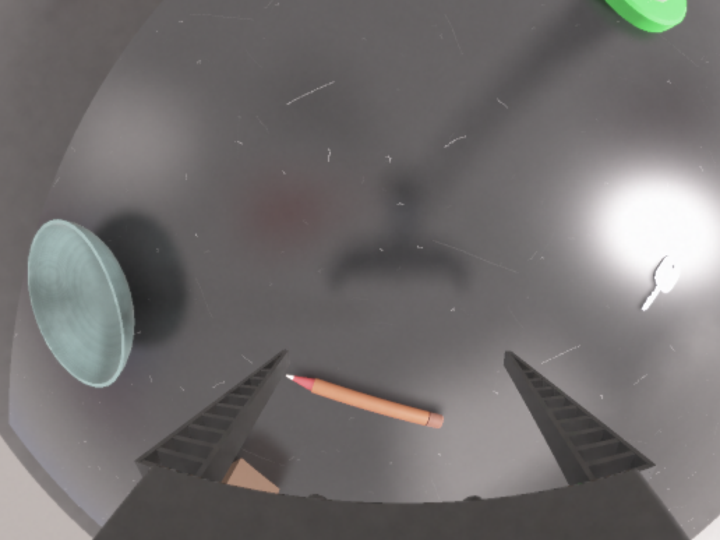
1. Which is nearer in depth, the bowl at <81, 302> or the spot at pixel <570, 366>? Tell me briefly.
The spot at pixel <570, 366>.
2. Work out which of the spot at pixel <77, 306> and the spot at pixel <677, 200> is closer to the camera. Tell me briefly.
The spot at pixel <677, 200>, I think.
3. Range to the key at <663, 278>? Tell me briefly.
Estimated at 7.4 inches.
